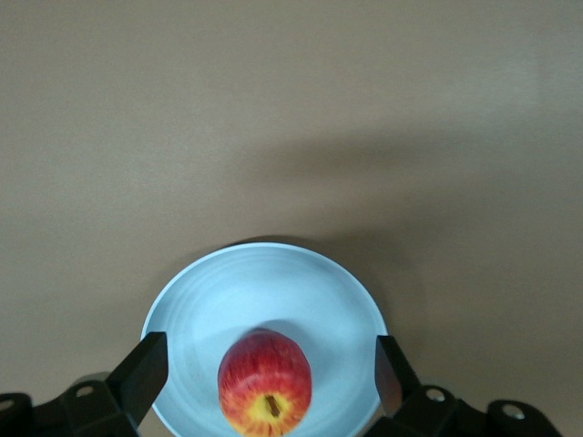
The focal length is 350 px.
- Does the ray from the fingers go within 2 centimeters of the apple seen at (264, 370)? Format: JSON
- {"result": false}
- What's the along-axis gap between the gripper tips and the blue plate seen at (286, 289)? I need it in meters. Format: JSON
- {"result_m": 0.125}
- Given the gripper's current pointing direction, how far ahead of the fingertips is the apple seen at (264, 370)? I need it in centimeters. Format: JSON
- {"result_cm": 7.3}
